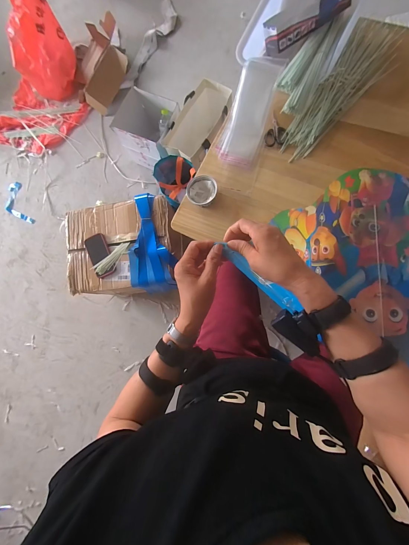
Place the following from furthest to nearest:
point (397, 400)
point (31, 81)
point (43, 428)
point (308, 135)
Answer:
point (31, 81), point (43, 428), point (308, 135), point (397, 400)

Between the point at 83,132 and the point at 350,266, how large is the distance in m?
1.648

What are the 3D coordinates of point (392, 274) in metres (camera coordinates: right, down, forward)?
(0.455, 0.004, 0.557)

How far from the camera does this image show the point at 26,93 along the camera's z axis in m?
1.473

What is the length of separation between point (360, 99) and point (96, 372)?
1.538m

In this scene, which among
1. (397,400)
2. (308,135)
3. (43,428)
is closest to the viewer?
(397,400)

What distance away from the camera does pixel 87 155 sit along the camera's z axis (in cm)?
139.9

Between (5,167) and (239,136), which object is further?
(5,167)

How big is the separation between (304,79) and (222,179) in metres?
0.289

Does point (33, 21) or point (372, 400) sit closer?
point (372, 400)

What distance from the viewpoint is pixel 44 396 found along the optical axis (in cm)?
124.3

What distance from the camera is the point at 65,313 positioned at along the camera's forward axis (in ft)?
4.235

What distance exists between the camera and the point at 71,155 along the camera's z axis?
1416 mm

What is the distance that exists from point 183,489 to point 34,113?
2.115 m

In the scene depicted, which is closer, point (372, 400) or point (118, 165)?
point (372, 400)

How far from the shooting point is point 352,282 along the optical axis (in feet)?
1.861

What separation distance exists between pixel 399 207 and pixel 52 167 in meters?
1.724

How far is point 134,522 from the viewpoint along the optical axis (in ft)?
0.593

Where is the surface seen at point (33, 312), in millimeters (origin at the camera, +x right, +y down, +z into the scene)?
(-998, 233, 1340)

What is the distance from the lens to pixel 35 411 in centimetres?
125.4

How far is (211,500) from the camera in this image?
0.616ft

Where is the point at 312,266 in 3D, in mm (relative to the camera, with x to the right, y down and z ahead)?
(268, -14, 572)

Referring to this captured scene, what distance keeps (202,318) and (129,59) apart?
1.786 meters
